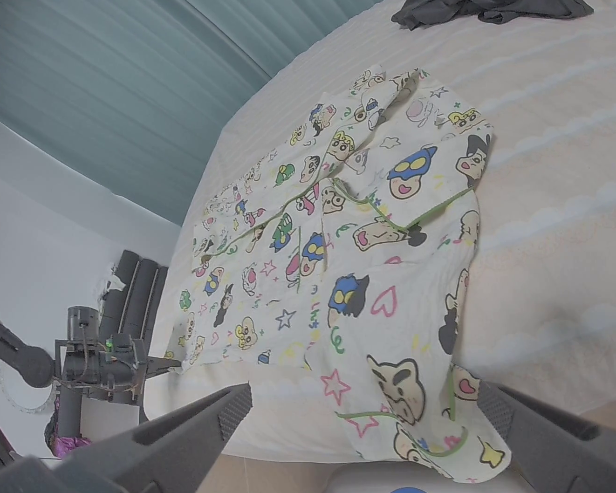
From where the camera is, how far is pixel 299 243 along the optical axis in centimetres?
29.4

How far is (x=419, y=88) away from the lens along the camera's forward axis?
10.68 inches

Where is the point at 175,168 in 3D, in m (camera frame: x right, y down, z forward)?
(-1.166, -0.676, 2.003)

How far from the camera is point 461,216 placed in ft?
0.53

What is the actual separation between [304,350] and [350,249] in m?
0.10

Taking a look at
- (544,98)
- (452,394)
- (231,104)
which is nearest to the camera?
(452,394)

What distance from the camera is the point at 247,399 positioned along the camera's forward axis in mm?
88

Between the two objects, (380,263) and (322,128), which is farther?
(322,128)

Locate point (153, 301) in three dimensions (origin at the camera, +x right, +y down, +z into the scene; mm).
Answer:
(-1316, 427, 1880)

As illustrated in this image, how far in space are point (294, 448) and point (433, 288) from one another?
0.709ft

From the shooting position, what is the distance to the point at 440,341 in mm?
124

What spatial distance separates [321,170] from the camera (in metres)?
0.32

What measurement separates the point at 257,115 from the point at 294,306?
85.3cm

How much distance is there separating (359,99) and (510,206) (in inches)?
10.35

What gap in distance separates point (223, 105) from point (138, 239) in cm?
135.5

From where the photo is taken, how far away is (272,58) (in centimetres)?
129.2

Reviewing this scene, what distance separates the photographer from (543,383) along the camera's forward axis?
88 mm

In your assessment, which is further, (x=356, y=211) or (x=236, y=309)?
(x=236, y=309)

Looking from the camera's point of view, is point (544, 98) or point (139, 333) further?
point (139, 333)

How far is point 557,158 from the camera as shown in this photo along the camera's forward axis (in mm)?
124

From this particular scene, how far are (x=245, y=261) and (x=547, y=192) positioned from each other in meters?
0.37

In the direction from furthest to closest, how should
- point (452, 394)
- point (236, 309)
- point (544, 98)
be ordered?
point (236, 309) → point (544, 98) → point (452, 394)

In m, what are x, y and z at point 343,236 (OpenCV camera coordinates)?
(0.034, -0.010, 0.232)
